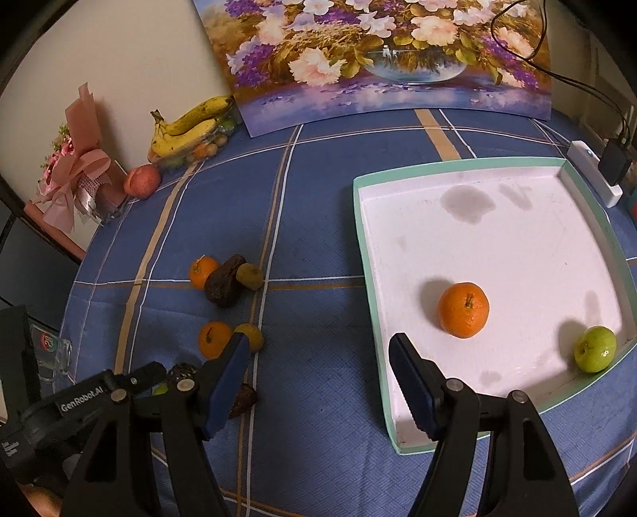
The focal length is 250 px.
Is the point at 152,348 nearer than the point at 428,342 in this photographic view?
No

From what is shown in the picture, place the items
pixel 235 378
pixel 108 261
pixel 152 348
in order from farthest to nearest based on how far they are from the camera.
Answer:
pixel 108 261
pixel 152 348
pixel 235 378

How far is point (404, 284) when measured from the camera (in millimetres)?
191

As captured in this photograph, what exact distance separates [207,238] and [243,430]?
0.750 ft

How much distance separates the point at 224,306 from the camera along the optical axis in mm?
226

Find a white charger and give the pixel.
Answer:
(595, 171)

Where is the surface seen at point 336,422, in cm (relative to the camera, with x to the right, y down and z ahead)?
(1.4, 11.2, 15.9)

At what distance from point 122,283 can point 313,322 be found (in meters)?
0.347

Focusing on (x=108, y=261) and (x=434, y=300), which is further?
(x=108, y=261)

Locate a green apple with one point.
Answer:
[595, 349]

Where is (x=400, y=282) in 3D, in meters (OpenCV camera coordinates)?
(0.068, 0.008, 0.193)

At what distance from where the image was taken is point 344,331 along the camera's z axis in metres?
0.191

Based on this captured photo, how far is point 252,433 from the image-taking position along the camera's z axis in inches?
6.64

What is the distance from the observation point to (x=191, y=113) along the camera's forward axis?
357 mm

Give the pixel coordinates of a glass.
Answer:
(54, 350)

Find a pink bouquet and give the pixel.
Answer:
(74, 171)

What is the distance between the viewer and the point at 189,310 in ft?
0.808

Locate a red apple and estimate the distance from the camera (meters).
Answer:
[142,181], 0.395 meters

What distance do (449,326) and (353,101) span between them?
36.3 centimetres

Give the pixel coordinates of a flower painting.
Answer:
[382, 52]

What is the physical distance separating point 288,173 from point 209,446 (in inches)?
12.89

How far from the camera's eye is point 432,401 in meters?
0.063

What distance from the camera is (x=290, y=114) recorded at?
1.158 ft
